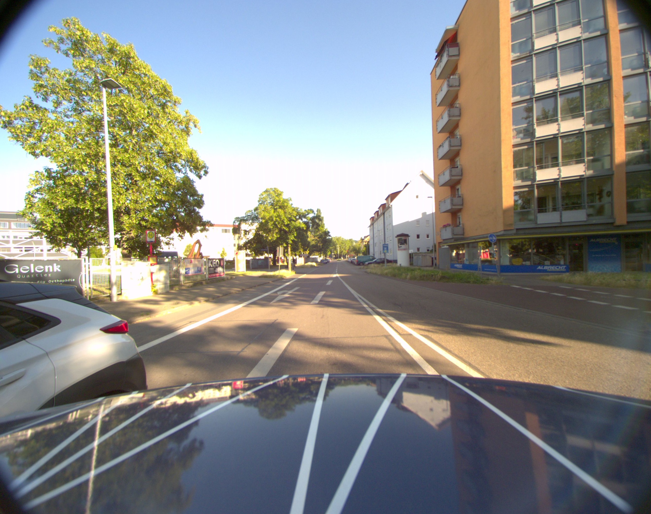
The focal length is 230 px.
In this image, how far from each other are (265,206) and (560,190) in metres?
24.1

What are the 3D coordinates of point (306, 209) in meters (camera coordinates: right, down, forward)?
(-2.35, -5.58, 25.74)

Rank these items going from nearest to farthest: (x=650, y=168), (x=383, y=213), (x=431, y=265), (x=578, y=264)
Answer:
1. (x=650, y=168)
2. (x=578, y=264)
3. (x=431, y=265)
4. (x=383, y=213)

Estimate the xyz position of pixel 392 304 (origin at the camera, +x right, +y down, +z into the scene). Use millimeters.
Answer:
(2396, 1631, 8362)

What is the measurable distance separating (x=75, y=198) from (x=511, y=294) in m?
20.1

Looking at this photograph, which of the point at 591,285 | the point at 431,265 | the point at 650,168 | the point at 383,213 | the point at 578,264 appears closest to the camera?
the point at 591,285

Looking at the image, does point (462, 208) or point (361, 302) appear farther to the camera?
point (462, 208)

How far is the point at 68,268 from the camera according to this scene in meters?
7.94

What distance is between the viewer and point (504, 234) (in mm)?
15350

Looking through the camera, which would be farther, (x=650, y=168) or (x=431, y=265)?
(x=431, y=265)

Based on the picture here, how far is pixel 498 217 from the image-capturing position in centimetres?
1639

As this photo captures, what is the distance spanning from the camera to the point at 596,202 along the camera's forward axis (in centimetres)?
1453

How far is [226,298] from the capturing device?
36.8 ft

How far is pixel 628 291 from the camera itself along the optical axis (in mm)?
9740

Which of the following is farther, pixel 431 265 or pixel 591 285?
pixel 431 265

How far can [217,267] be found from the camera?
57.4 feet

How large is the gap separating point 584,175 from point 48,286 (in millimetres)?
25883

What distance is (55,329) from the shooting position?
1.51 m

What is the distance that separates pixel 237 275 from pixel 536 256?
83.8ft

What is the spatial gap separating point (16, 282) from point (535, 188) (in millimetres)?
24519

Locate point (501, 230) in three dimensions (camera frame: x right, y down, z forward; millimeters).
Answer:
(12146, -2042, 15893)

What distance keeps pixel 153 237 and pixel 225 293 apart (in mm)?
4242

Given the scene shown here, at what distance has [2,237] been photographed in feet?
202
